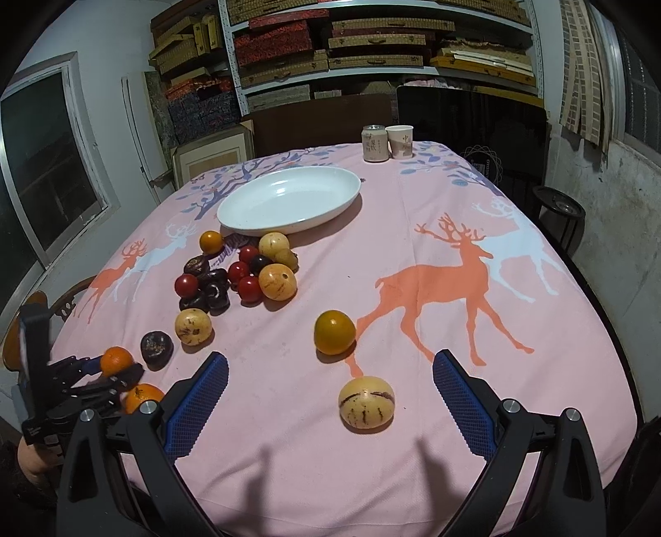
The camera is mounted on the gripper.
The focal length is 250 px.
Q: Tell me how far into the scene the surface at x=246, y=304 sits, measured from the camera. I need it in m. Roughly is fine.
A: 0.28 meters.
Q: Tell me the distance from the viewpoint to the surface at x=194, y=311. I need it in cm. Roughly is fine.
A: 24 centimeters.
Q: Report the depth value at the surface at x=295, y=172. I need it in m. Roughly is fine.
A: 0.52 meters.
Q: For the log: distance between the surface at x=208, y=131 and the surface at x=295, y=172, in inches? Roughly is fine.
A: 56 inches.
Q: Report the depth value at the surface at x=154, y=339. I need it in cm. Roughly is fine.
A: 23 centimeters.
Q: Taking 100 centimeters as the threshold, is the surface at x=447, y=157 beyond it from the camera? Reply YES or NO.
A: NO.
